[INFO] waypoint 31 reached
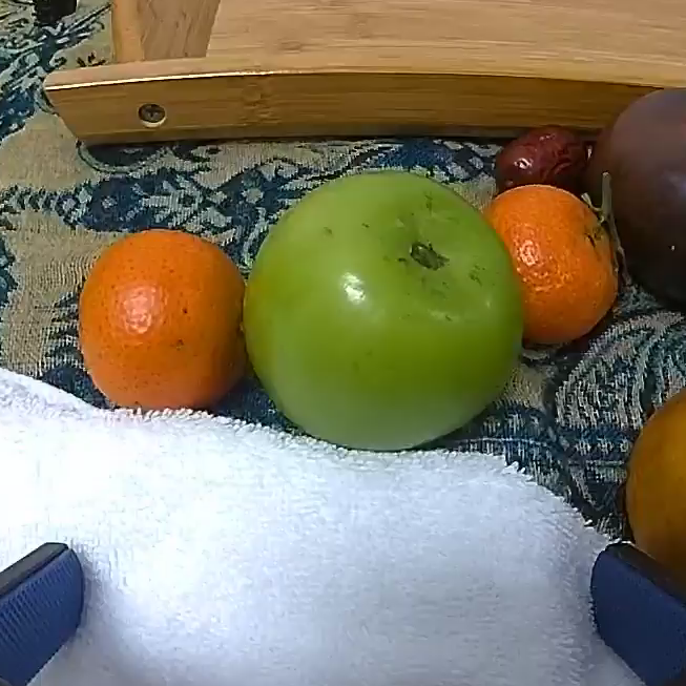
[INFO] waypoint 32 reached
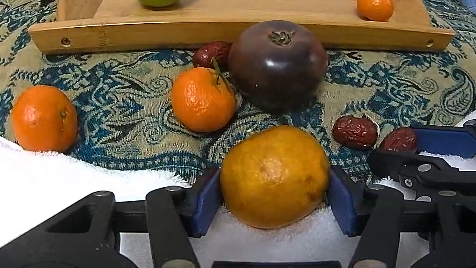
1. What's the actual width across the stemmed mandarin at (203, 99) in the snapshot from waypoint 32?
38 millimetres
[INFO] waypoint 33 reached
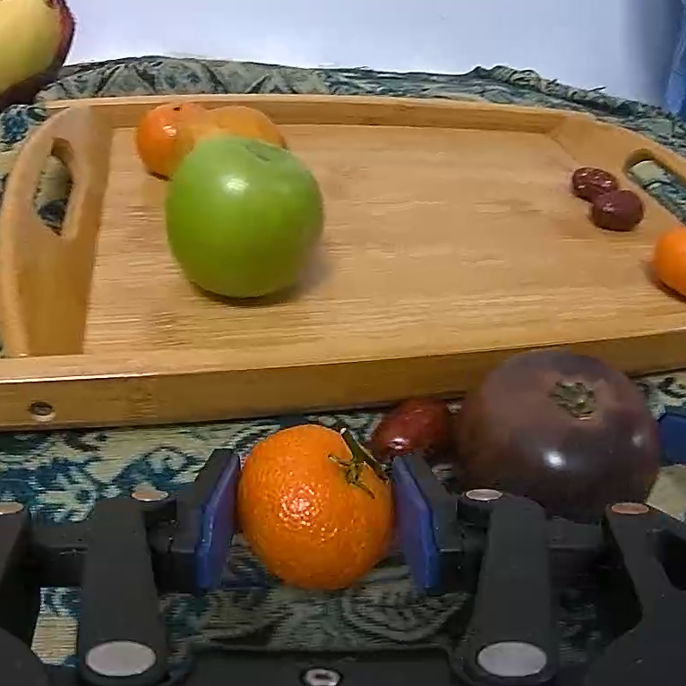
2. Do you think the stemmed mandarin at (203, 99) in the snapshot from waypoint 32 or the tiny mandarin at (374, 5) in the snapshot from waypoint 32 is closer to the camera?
the stemmed mandarin
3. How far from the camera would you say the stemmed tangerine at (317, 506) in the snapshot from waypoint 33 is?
130 millimetres
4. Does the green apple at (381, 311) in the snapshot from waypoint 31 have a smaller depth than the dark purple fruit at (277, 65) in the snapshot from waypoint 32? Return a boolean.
true
